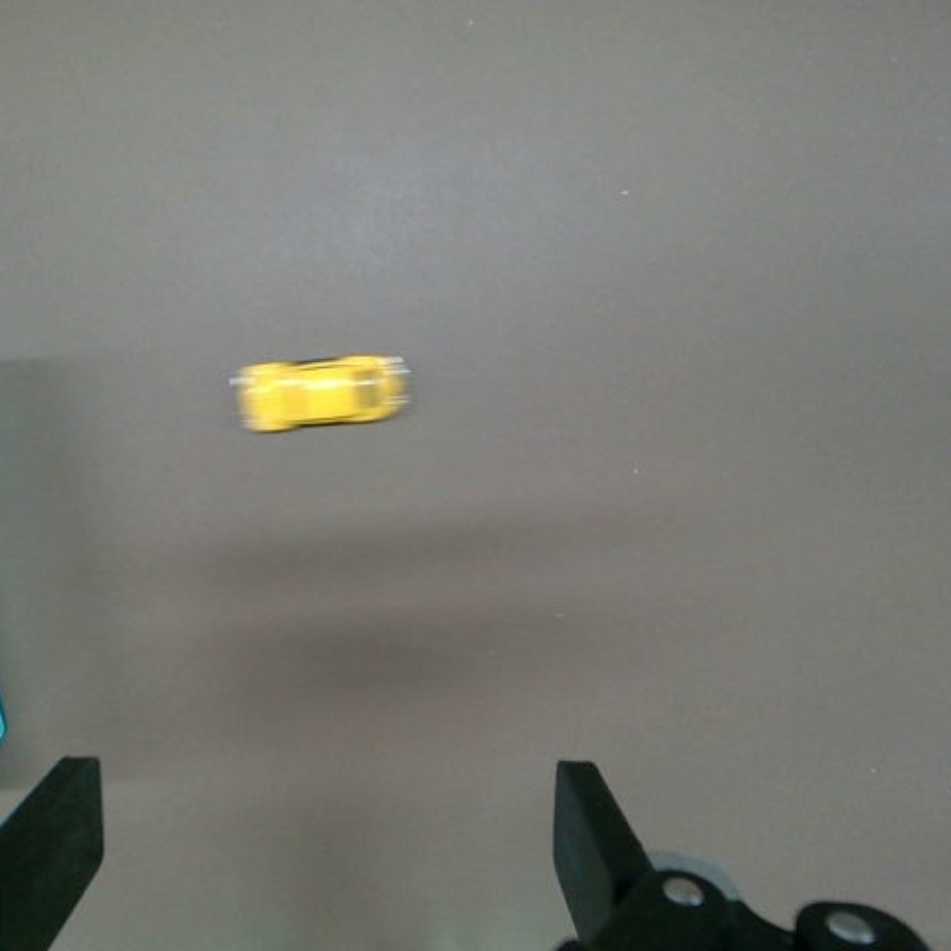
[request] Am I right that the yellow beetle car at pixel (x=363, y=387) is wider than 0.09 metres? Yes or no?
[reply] no
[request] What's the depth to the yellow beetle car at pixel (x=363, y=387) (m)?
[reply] 0.546 metres or so.
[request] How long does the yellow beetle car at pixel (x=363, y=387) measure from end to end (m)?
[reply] Somewhere around 0.124 metres.
